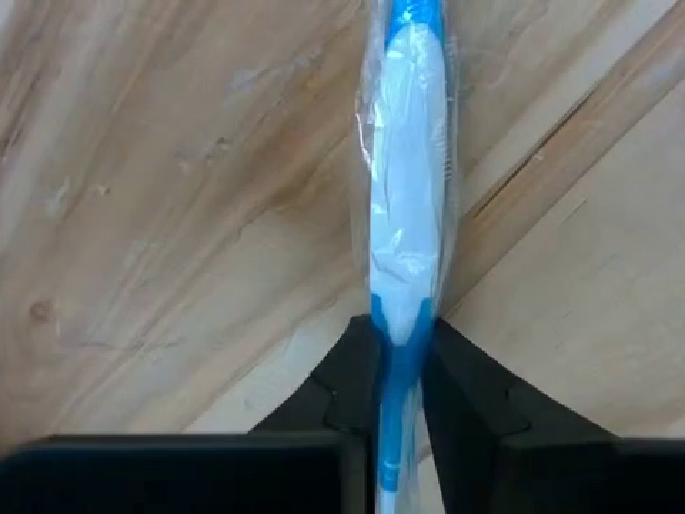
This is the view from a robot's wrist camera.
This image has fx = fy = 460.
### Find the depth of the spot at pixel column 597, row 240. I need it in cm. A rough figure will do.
That's 10 centimeters.

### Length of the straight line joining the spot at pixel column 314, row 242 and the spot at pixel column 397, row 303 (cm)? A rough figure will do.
Close to 2 centimeters.

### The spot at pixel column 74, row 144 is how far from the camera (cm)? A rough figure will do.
Its depth is about 9 centimeters.

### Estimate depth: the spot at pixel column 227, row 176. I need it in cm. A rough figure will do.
9 centimeters, roughly.

